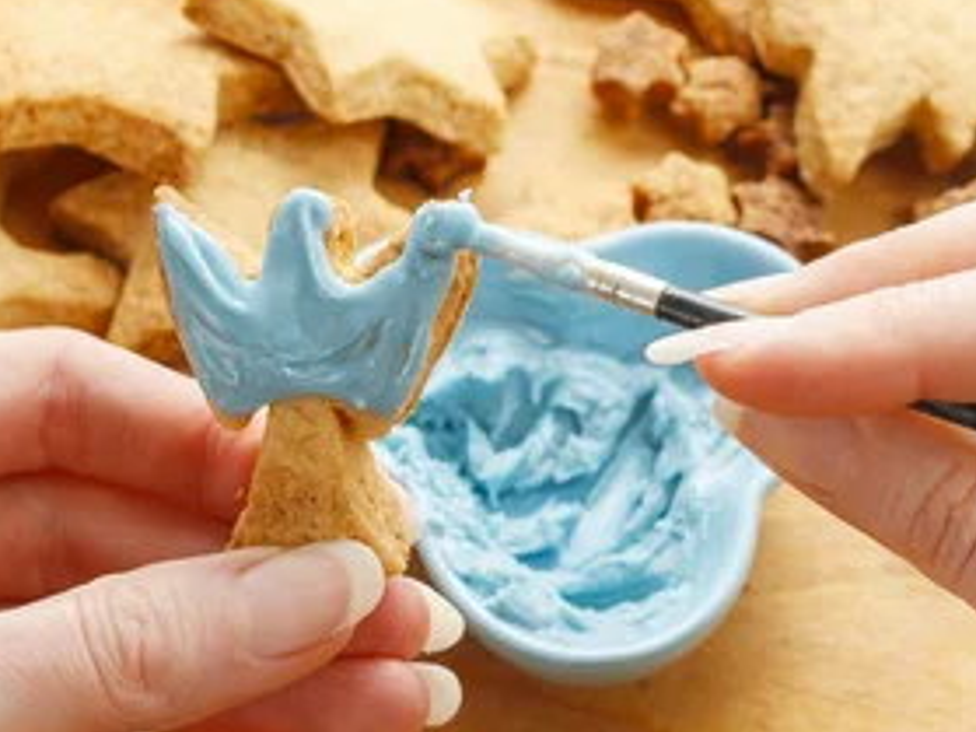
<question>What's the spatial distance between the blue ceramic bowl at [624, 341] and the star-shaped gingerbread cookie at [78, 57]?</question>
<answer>The real-world distance between the blue ceramic bowl at [624, 341] and the star-shaped gingerbread cookie at [78, 57] is approximately 4.7 inches.</answer>
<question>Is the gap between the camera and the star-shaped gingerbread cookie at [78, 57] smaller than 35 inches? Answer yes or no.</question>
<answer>yes</answer>
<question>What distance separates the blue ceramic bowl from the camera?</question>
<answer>The blue ceramic bowl appears at a camera distance of 24.5 inches.</answer>
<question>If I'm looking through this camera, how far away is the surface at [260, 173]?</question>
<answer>The surface at [260, 173] sits 25.5 inches from the camera.</answer>
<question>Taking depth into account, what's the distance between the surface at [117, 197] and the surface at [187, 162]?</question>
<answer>Straight-line distance, the surface at [117, 197] to the surface at [187, 162]: 0.8 inches.</answer>
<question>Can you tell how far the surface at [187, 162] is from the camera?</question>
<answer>The photo places the surface at [187, 162] at a depth of 24.8 inches.</answer>
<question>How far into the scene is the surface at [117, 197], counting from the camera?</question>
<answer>The surface at [117, 197] lies at roughly 25.1 inches from the camera.</answer>
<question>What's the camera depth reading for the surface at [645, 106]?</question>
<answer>From where the picture was taken, the surface at [645, 106] is about 26.9 inches away.</answer>
